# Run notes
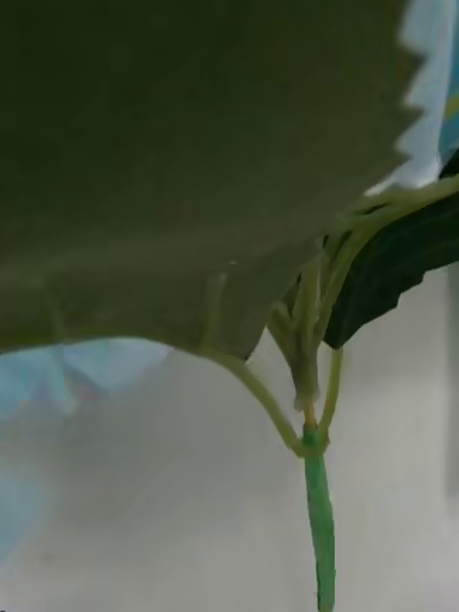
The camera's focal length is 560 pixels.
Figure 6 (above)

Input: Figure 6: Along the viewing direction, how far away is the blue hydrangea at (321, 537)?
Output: 14.9 cm.
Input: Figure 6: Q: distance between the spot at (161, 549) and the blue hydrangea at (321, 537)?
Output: 4.5 cm.
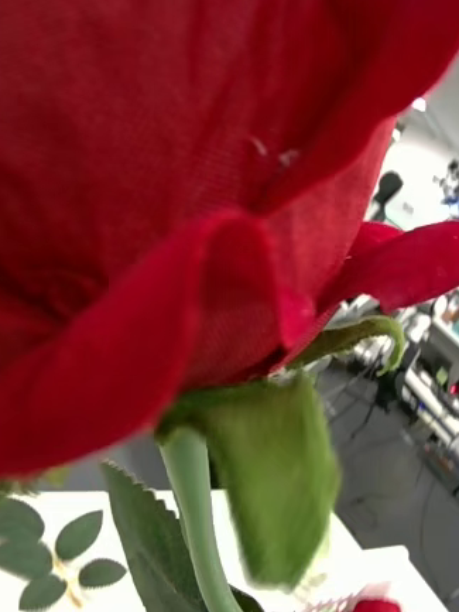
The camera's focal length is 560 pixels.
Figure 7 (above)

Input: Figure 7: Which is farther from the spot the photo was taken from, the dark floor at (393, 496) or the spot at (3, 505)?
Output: The dark floor at (393, 496).
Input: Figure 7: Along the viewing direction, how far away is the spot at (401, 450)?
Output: 433.5 cm.
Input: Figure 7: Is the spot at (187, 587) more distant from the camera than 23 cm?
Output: No.
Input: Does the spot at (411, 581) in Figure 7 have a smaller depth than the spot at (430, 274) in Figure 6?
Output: No.
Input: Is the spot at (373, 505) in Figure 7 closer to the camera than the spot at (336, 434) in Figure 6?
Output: No.
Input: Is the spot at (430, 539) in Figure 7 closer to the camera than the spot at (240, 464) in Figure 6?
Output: No.
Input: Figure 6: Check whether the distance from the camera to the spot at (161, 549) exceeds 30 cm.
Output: No.
